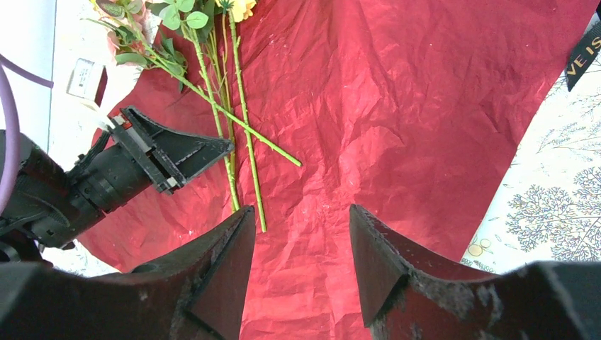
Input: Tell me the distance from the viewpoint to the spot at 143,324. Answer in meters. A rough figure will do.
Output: ~0.05 meters
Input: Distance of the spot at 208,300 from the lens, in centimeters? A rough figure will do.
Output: ~8 centimeters
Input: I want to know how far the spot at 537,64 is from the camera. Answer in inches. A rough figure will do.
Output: ~10 inches
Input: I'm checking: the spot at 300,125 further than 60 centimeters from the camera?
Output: no
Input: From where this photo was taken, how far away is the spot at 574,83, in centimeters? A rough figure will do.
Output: ~25 centimeters
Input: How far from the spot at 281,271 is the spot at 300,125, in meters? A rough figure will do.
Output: ~0.18 meters
